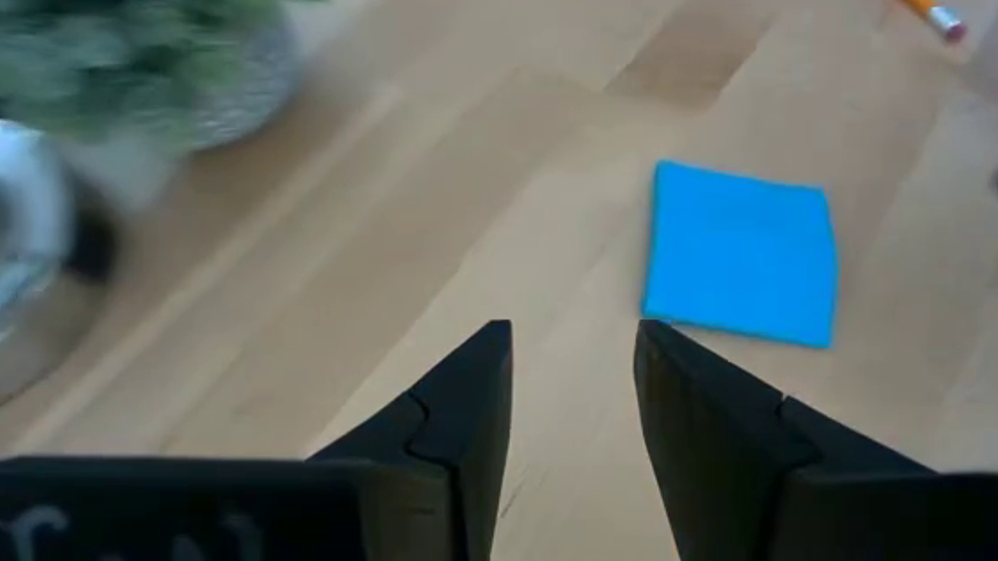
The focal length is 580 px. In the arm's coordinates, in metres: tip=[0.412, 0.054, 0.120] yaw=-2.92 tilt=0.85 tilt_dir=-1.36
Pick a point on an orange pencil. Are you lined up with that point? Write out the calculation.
Orange pencil: pixel (945, 20)
Where the gripper would land if it went straight down: (530, 455)
Gap right in the image ≈ 0.225 m
Gap up in the image ≈ 0.216 m
Image right, in the arm's axes = (cos(yaw), sin(yaw)) = (cos(-2.92), sin(-2.92)) = (-0.976, -0.220)
Image up, in the arm's axes = (-sin(yaw), cos(yaw)) = (0.220, -0.976)
Move = gap right * image right + gap up * image up = 0.225 * (-0.976, -0.220) + 0.216 * (0.220, -0.976) = (-0.172, -0.260) m
Target = tip + move = (0.412, 0.054) + (-0.172, -0.260) = (0.240, -0.206) m
Distance to move = sqrt((-0.172)^2 + (-0.260)^2) = 0.312 m
Lined up (within 0.02 m)? 0.312 >= 0.02, so no
